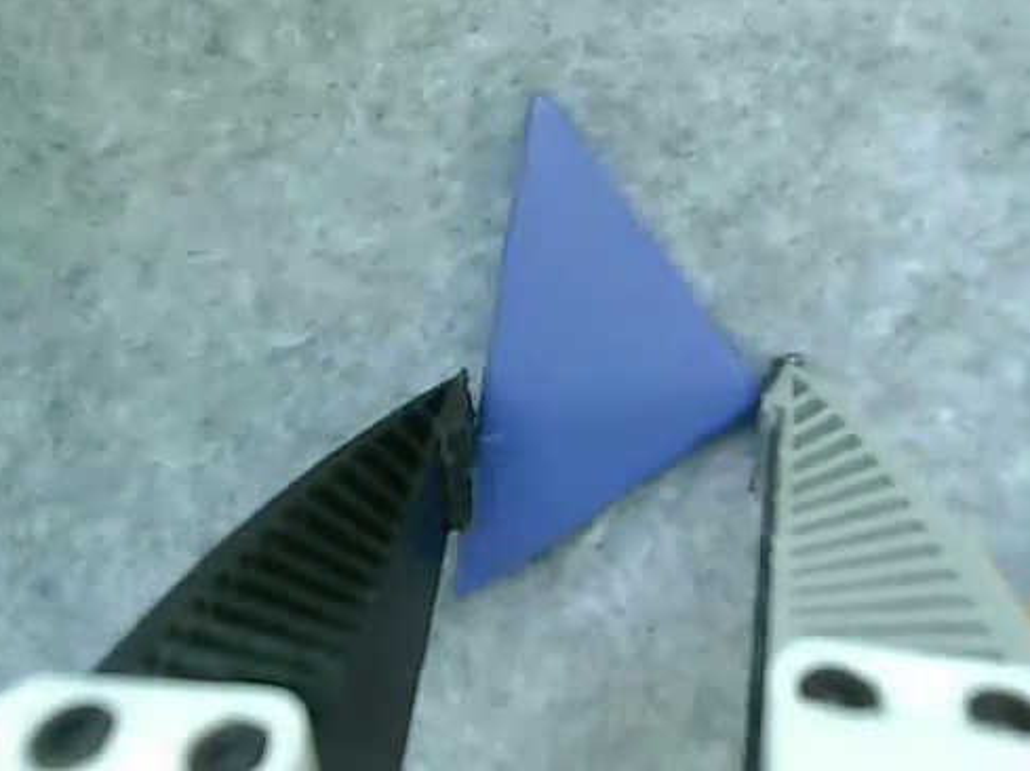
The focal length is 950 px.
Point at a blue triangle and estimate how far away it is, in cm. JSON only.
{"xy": [611, 376], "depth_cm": 12.1}
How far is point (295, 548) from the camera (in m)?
0.095
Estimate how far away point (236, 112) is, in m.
0.130
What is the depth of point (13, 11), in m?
0.133
